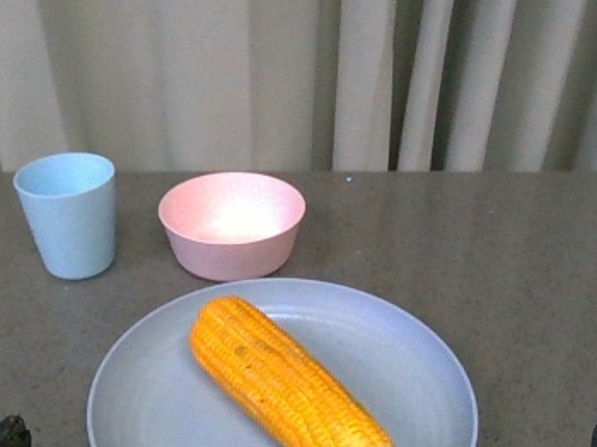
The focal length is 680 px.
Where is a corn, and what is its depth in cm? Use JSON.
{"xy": [284, 389], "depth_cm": 37.2}
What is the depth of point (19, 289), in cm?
53.7
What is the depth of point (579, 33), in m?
0.64
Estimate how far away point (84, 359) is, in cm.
46.6
